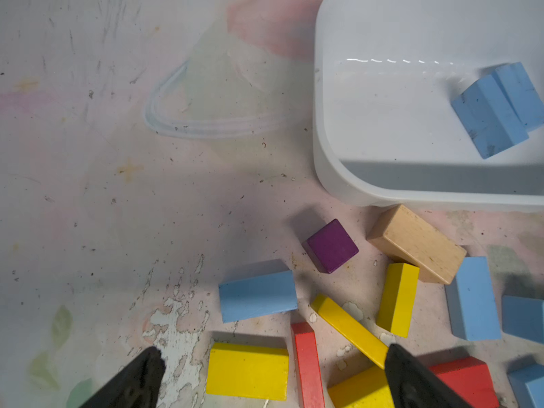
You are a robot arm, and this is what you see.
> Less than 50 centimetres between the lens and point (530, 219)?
yes
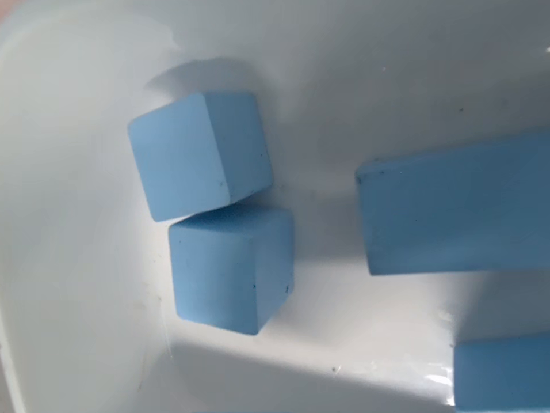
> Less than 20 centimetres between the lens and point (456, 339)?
yes
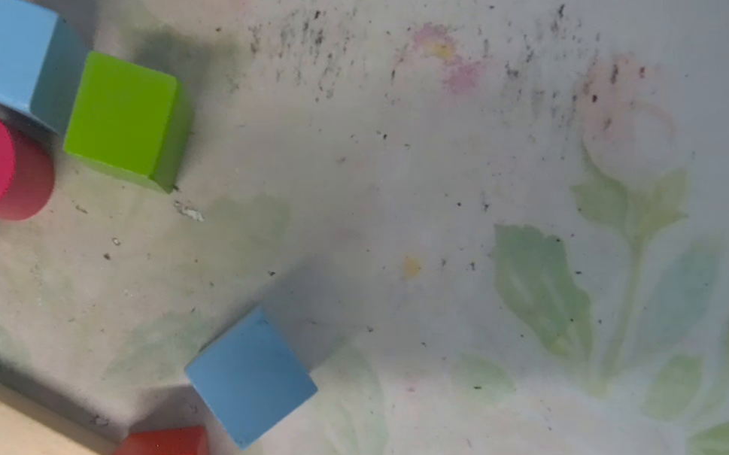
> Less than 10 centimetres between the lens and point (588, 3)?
no
